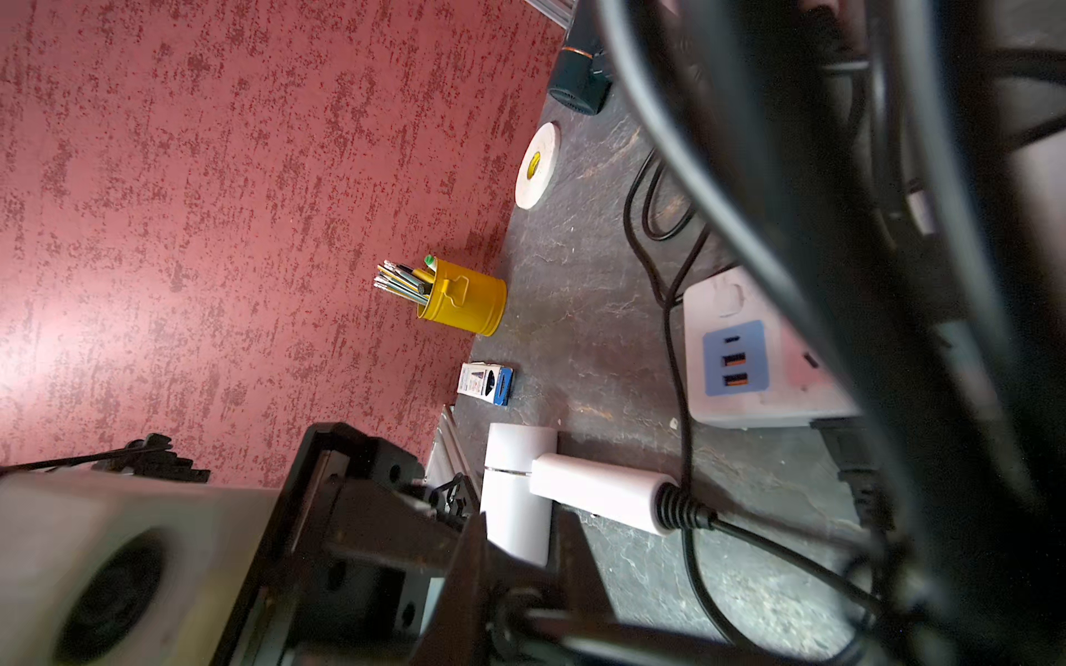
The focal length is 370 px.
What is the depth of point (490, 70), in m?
0.657
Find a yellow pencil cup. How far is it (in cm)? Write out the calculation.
Pixel: (468, 297)
Endpoints: (455, 327), (474, 271)
Apparent span = √((474 − 455)² + (327 − 271)²) = 59 px
Real span ≈ 8.5 cm
Distance = focal length × real span / apparent span = 370 × 8.5 / 59 = 53.3 cm
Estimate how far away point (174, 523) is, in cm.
7.3
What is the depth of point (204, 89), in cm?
51.8
